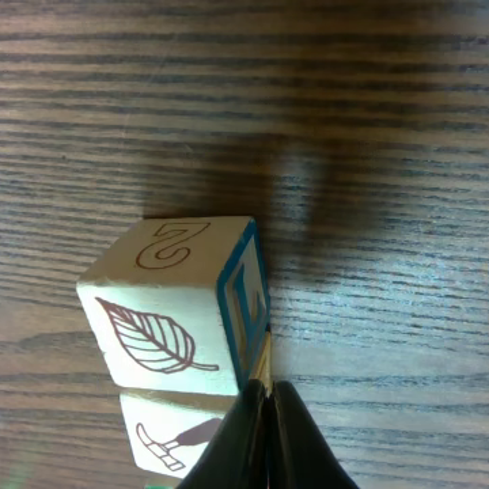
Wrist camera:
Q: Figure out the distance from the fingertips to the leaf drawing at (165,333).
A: roughly 27 millimeters
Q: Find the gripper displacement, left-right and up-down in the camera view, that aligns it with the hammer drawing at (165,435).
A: left by 24 millimeters / down by 14 millimeters
